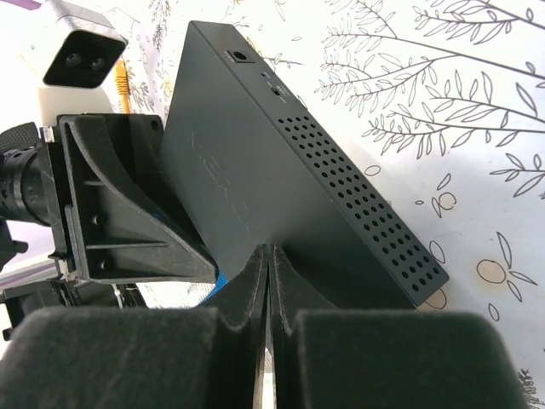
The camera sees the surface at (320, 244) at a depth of 13.0 cm.
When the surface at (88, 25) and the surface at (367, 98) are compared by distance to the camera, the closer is the surface at (367, 98).
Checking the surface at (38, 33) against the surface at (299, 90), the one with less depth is the surface at (299, 90).
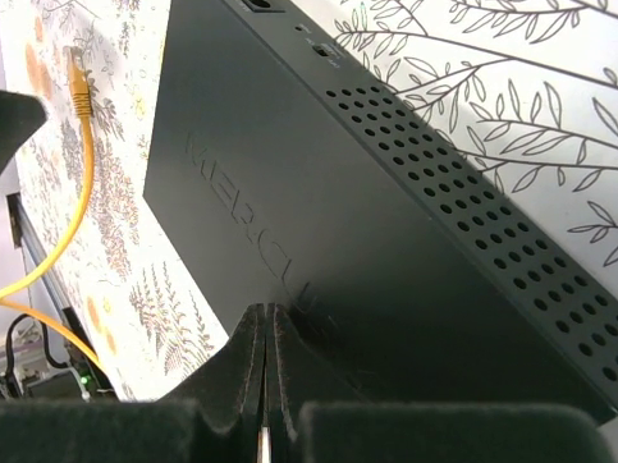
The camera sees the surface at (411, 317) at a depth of 10.9 cm.
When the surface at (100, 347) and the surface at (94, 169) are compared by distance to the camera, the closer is the surface at (94, 169).
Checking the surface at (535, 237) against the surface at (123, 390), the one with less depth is the surface at (535, 237).
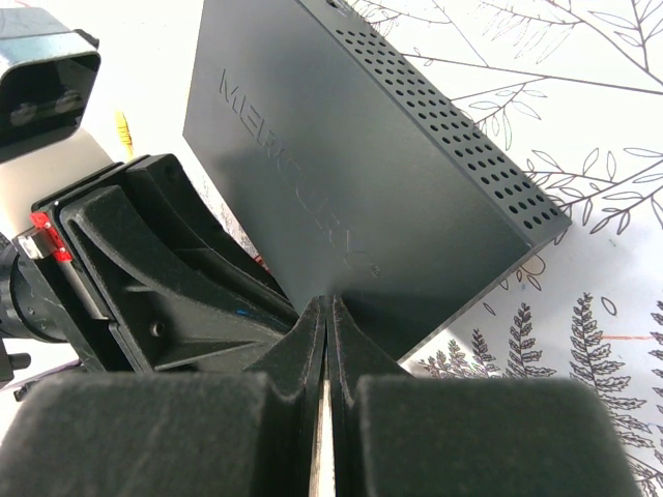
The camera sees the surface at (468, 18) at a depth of 11.3 cm.
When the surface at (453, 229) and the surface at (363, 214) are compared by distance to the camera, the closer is the surface at (453, 229).
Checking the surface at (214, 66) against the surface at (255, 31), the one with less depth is the surface at (255, 31).
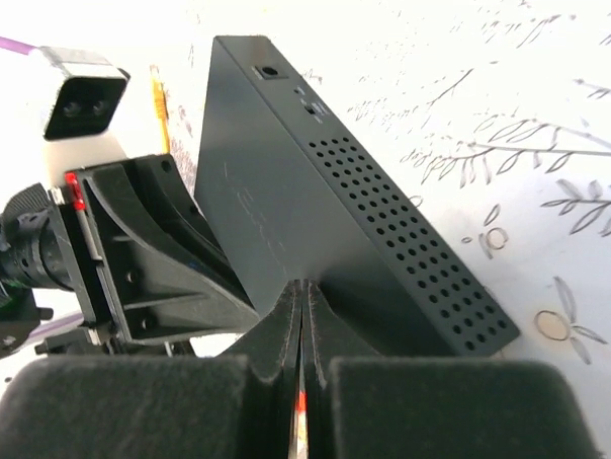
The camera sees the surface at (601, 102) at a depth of 8.3 cm.
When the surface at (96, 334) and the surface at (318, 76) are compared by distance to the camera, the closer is the surface at (318, 76).
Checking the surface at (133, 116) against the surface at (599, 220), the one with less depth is the surface at (599, 220).
